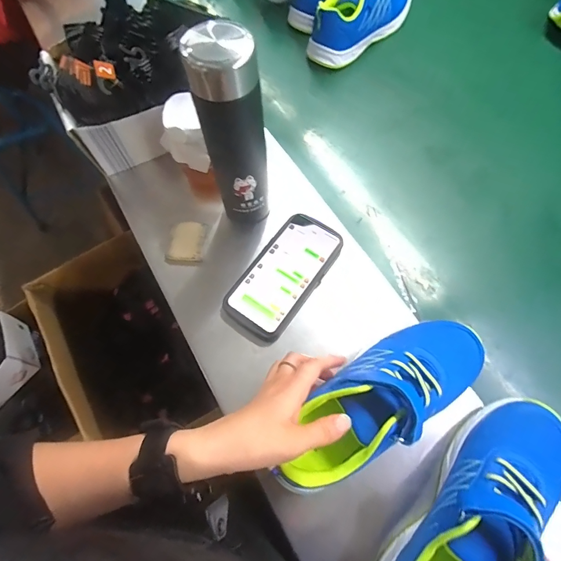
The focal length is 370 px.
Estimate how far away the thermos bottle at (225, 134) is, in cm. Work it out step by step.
Edge pixels: (208, 20), (264, 219)
Physical size across the line of sight ≈ 21.9 cm
Apparent size = √((264 − 208)² + (219 − 20)²) = 207 px
Depth = focal length × physical size ÷ apparent size = 370 × 21.9 ÷ 207 = 39.1 cm
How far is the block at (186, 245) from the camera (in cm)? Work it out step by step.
Edge pixels: (187, 221), (187, 264)
Physical size across the line of sight ≈ 5.5 cm
Apparent size = 264 − 221 = 43 px
Depth = focal length × physical size ÷ apparent size = 370 × 5.5 ÷ 43 = 47.3 cm
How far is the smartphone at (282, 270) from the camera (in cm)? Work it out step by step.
Edge pixels: (322, 223), (243, 328)
Physical size across the line of sight ≈ 16.1 cm
Apparent size = √((322 − 243)² + (328 − 223)²) = 131 px
Depth = focal length × physical size ÷ apparent size = 370 × 16.1 ÷ 131 = 45.5 cm
